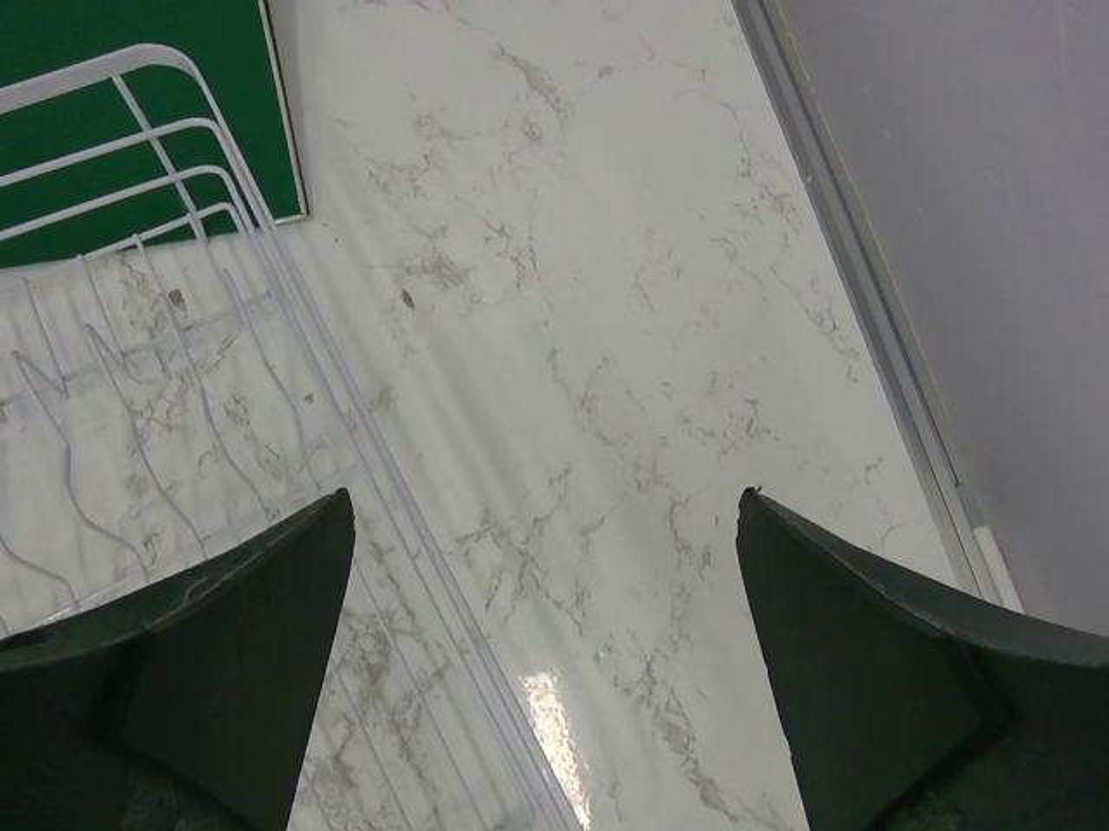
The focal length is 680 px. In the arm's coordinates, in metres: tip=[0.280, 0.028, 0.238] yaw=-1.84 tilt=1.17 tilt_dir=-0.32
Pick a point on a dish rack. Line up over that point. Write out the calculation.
Dish rack: at (182, 405)
Spot straight below the gripper: (501, 582)
Offset right in the image ~ -0.175 m
Offset up in the image ~ 0.093 m
Image right, in the arm's axes = (cos(yaw), sin(yaw)) = (cos(-1.84), sin(-1.84)) = (-0.266, -0.964)
Image up, in the arm's axes = (-sin(yaw), cos(yaw)) = (0.964, -0.266)
Move = offset right * image right + offset up * image up = -0.175 * (-0.266, -0.964) + 0.093 * (0.964, -0.266) = (0.136, 0.144) m
New position = tip + move = (0.280, 0.028) + (0.136, 0.144) = (0.416, 0.172) m
Length of the move = sqrt(0.136**2 + 0.144**2) = 0.198 m
Lined up before moving (within 0.02 m)? 0.198 >= 0.02, so no
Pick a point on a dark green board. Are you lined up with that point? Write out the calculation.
Dark green board: at (47, 35)
Spot straight below the gripper: (501, 582)
Offset right in the image ~ -0.261 m
Offset up in the image ~ 0.295 m
Image right, in the arm's axes = (cos(yaw), sin(yaw)) = (cos(-1.84), sin(-1.84)) = (-0.266, -0.964)
Image up, in the arm's axes = (-sin(yaw), cos(yaw)) = (0.964, -0.266)
Move = offset right * image right + offset up * image up = -0.261 * (-0.266, -0.964) + 0.295 * (0.964, -0.266) = (0.354, 0.173) m
New position = tip + move = (0.280, 0.028) + (0.354, 0.173) = (0.634, 0.201) m
Length of the move = sqrt(0.354**2 + 0.173**2) = 0.394 m
Lined up (within 0.02 m)? 0.394 >= 0.02, so no
